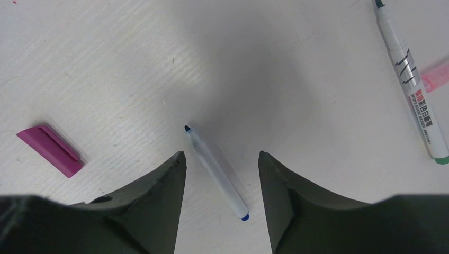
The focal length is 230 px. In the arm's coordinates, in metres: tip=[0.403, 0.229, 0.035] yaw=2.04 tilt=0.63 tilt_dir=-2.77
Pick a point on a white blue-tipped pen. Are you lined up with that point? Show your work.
White blue-tipped pen: at (206, 157)
Going straight down, the gripper lands at: (221, 148)
Offset right in the picture: about -0.011 m
Offset up in the picture: about -0.007 m
Picture right, in the arm's axes = (cos(yaw), sin(yaw)) = (cos(2.04), sin(2.04)) = (-0.452, 0.892)
Picture up, in the arm's axes = (-sin(yaw), cos(yaw)) = (-0.892, -0.452)
Move = offset right * picture right + offset up * picture up = -0.011 * (-0.452, 0.892) + (-0.007) * (-0.892, -0.452) = (0.011, -0.007) m
Target = tip + move = (0.403, 0.229) + (0.011, -0.007) = (0.414, 0.222) m
Distance to move = sqrt(0.011^2 + (-0.007)^2) = 0.013 m
Lined up (within 0.02 m)? 0.013 < 0.02, so yes
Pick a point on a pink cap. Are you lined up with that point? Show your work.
Pink cap: at (41, 137)
Going straight down, the gripper lands at: (221, 148)
Offset right in the picture: about -0.118 m
Offset up in the picture: about 0.013 m
Picture right, in the arm's axes = (cos(yaw), sin(yaw)) = (cos(2.04), sin(2.04)) = (-0.452, 0.892)
Picture up, in the arm's axes = (-sin(yaw), cos(yaw)) = (-0.892, -0.452)
Move = offset right * picture right + offset up * picture up = -0.118 * (-0.452, 0.892) + 0.013 * (-0.892, -0.452) = (0.042, -0.111) m
Target = tip + move = (0.403, 0.229) + (0.042, -0.111) = (0.445, 0.118) m
Distance to move = sqrt(0.042^2 + (-0.111)^2) = 0.119 m
Lined up (within 0.02 m)? 0.119 >= 0.02, so no
